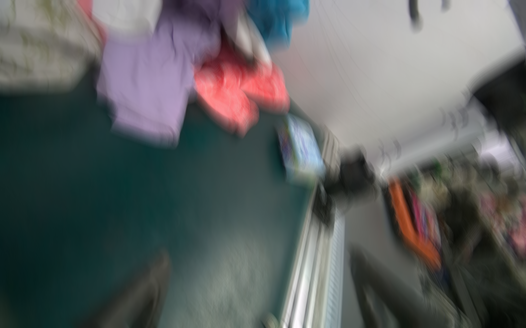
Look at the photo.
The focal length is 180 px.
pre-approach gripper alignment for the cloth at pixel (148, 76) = Left by 18.0 centimetres, then up by 6.6 centimetres
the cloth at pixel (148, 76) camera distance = 30.1 centimetres
